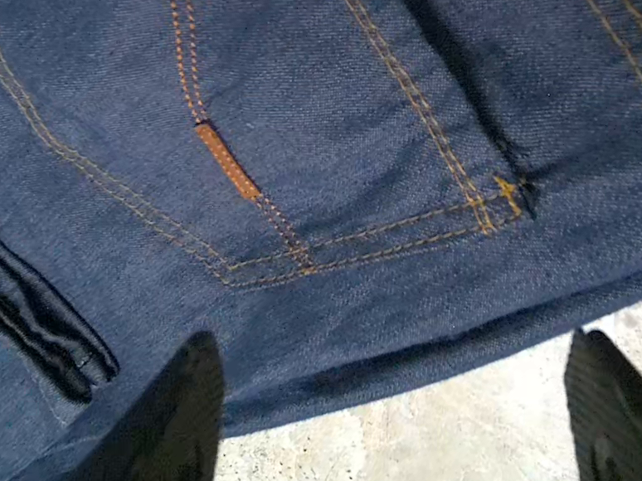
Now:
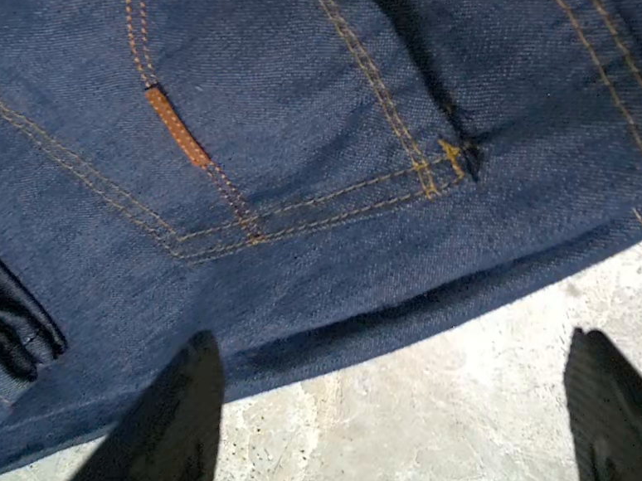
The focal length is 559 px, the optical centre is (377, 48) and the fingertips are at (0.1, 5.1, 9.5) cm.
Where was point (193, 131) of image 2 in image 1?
[243, 165]
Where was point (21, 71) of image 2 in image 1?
[74, 110]
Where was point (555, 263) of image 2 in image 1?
[612, 295]
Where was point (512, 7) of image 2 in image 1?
[566, 45]
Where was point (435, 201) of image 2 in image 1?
[491, 236]
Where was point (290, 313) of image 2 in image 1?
[344, 343]
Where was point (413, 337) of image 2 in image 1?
[467, 366]
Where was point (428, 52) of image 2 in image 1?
[480, 89]
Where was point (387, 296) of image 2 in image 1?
[443, 328]
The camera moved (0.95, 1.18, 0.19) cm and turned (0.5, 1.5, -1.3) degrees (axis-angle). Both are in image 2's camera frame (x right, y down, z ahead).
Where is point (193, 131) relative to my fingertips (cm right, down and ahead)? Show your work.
In image 1: (243, 165)
Lens distortion: small
Corrected for the turn = (243, 165) rotated by (-0.5, -1.5, 1.3) degrees = (224, 168)
Disparity in y = 168 - 131 = 37 px
Pixels from centre = 168 - 48 = 120 px
Depth = (focal length × move down - pixels from centre × move ahead) / disparity = (559 × 1.18 - 120 × 0.19) / 37 = (659.62 - 22.8) / 37 = 636.82 / 37 = 17.2 cm
Right of the camera ≈ -5.7 cm
Down from the camera ≈ 2.4 cm
Offset = (right, down, depth) - fingertips = (-5.7, 2.4, 17.2) - (0.1, 5.1, 9.5) = (-5.8, -2.7, 7.7) cm
If I closed now, would that point be between the fingertips? no
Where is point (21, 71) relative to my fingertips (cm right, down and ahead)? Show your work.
In image 1: (74, 110)
Lens distortion: small, but non-square pixels can throw off triangulation
Depth ≈ 19.1 cm
Right of the camera = (x - centre x) × depth / focal length = (21 - 377) × 19.1 / 559 = -12.2 cm
Down from the camera = (y - centre y) × depth / focal length = (71 - 48) × 19.1 / 559 = 0.8 cm
Offset = (right, down, depth) - fingertips = (-12.2, 0.8, 19.1) - (0.1, 5.1, 9.5) = (-12.3, -4.3, 9.6) cm
If I closed now, would that point be between the fingertips? no
